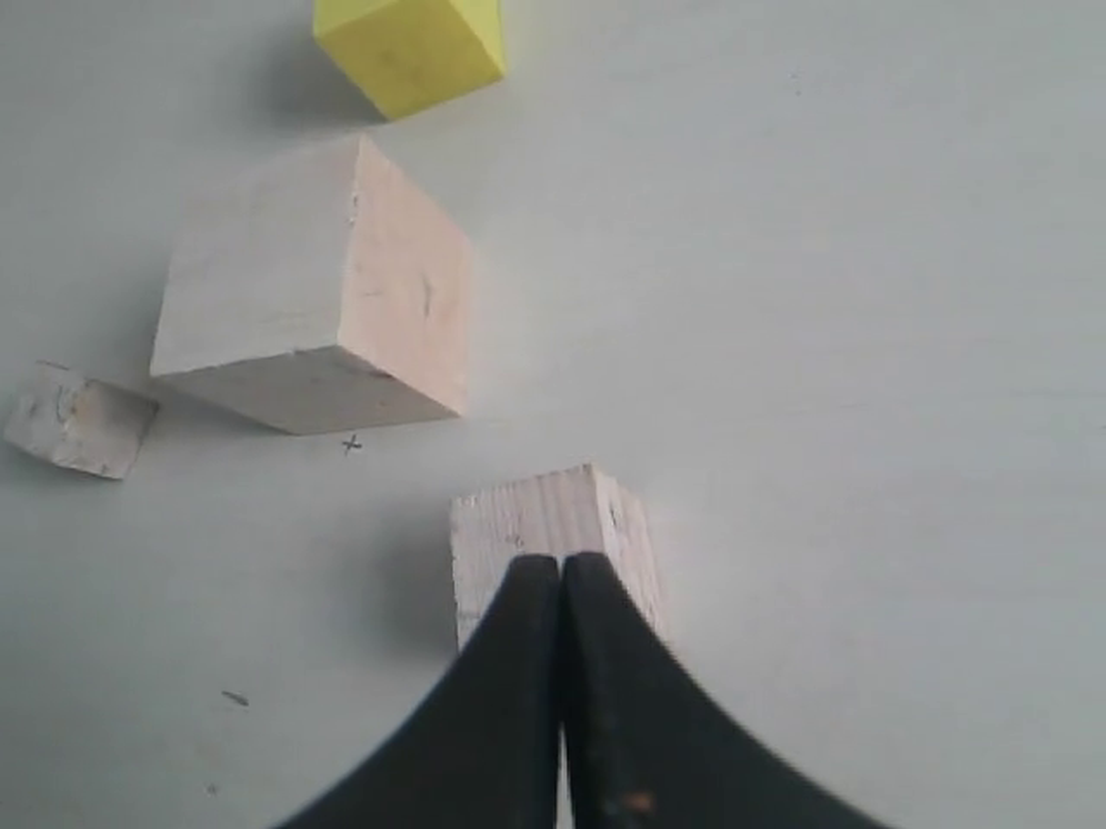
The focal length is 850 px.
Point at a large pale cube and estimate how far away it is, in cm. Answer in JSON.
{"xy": [317, 303], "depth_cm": 27.3}
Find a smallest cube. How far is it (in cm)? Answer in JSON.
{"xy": [82, 423], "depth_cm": 37.5}
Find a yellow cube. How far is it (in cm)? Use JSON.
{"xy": [412, 52], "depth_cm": 36.7}
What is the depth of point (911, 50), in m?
0.31
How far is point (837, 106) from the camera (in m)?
0.31
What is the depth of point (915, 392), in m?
0.27
